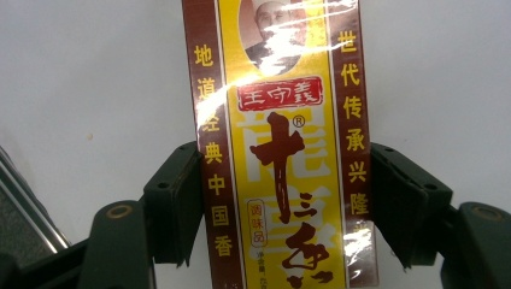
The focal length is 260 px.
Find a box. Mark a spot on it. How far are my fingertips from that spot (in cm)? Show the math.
Where the fingertips would meet: pixel (279, 159), depth ≈ 11.2 cm
Box: pixel (275, 59), depth ≈ 7.6 cm
Forward = object depth - fingertip depth = 7.6 - 11.2 = -3.6 cm
Right of the fingertips ≈ -0.5 cm
Down from the fingertips ≈ -3.1 cm
Distance = √(forward² + right² + down²) = √((-3.6)² + (-0.5)² + (-3.1)²) = 4.8 cm
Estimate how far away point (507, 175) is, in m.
0.104
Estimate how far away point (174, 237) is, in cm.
6.2
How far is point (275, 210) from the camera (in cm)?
7.8
